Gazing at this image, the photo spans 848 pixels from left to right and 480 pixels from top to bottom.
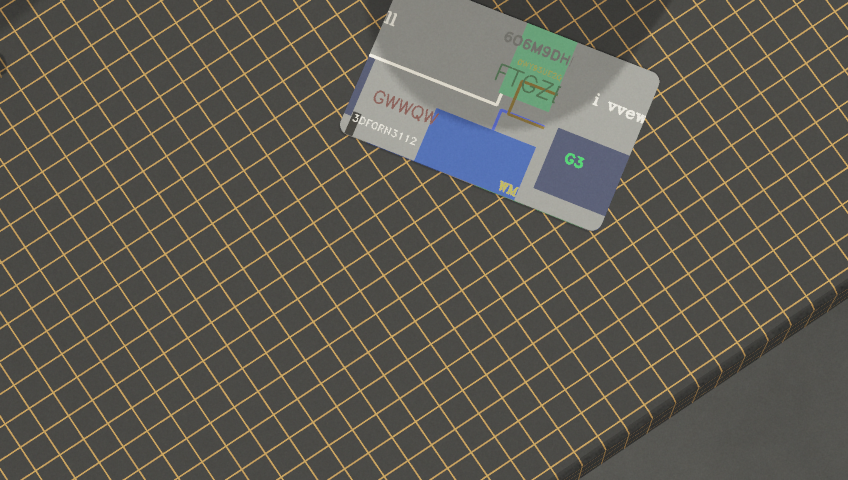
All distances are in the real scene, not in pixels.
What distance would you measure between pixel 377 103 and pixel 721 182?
0.108 m

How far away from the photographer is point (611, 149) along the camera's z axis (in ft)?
3.275

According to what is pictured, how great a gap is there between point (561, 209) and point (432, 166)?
0.042 meters

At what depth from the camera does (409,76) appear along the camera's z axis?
1004 mm

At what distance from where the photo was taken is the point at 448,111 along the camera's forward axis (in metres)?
1.001

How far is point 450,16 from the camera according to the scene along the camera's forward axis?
1.008m

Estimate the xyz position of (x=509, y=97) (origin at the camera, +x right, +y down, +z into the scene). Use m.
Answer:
(0.026, -0.044, 1.002)

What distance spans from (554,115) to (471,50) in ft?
0.108

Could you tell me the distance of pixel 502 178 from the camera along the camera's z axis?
3.268 ft

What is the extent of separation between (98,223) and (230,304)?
4.8 centimetres

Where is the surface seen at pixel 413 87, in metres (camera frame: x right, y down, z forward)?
(-0.003, -0.047, 1.003)

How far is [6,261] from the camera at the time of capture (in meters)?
0.991

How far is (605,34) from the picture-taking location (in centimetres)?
100.8

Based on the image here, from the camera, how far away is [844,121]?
1.001 meters
